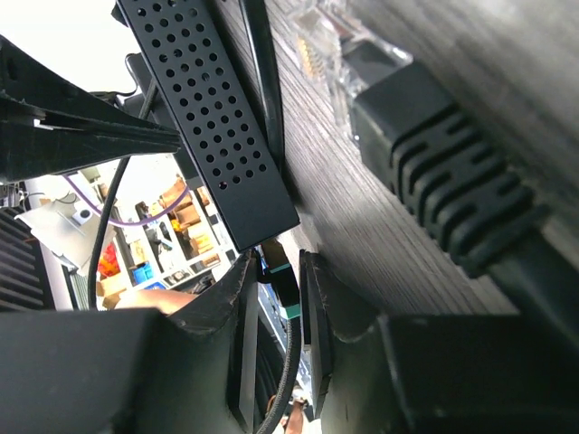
What's the length of the vector from the point at (x=192, y=254) to the point at (x=160, y=328)? Report lengths in centimetres. about 382.1 cm
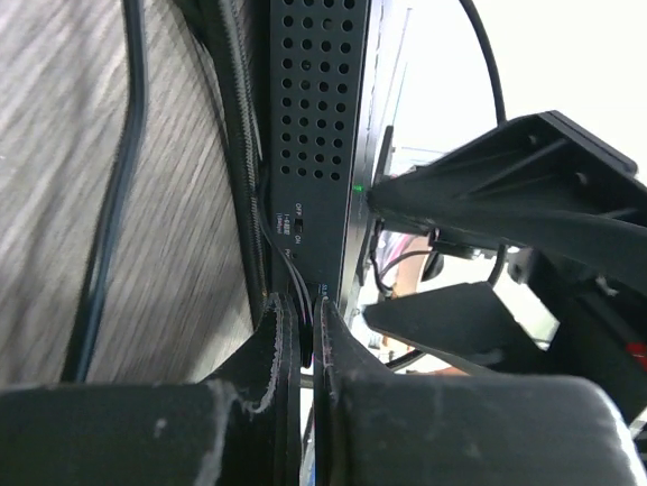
What's the length of the vector from the point at (x=117, y=136) to the point at (x=162, y=201)? Report lengths in centimetres. about 2.0 cm
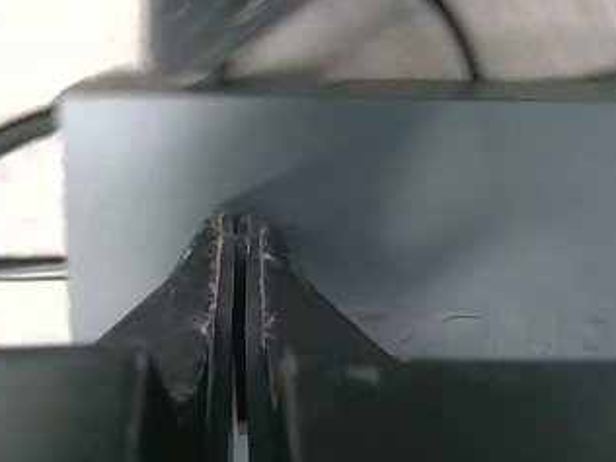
What's the length of the vector from the point at (x=435, y=149) to the point at (x=141, y=180)? Report lengths in centimetres. about 5.5 cm
